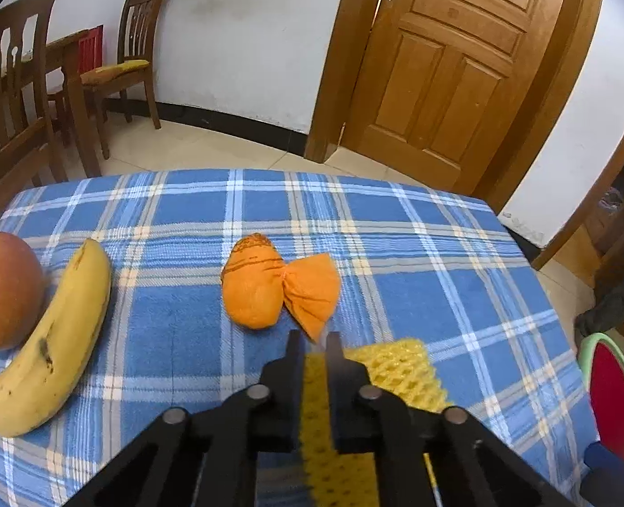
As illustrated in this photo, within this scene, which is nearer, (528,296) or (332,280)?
(332,280)

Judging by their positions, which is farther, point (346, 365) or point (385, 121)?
point (385, 121)

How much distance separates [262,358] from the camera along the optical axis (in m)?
0.128

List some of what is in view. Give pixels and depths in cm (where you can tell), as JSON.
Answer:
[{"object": "orange twisted wrapper", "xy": [277, 286], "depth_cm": 13.4}, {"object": "yellow foam fruit net", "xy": [393, 376]}, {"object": "banana", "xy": [52, 344]}, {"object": "blue checked tablecloth", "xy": [411, 250], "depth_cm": 20.2}, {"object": "door", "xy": [447, 70], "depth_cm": 95.3}]

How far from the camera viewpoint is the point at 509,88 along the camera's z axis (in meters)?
0.843

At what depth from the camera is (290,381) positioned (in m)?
0.083

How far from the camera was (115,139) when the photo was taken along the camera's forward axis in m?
1.252

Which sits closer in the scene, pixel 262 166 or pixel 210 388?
pixel 210 388

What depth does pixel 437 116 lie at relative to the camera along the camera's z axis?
44.31 inches

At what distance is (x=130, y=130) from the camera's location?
4.374 feet

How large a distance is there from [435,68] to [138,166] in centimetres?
147.7

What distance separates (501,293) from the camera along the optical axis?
0.632ft

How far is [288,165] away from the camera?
1.275 metres

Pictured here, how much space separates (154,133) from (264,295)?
1679 millimetres

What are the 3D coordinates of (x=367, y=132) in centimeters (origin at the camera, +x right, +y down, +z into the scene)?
(29.0, -63.9, 133.6)

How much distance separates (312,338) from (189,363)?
0.065 meters

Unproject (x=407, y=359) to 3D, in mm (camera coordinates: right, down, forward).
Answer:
(47, 51, 122)

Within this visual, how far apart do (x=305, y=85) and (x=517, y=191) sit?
1061mm
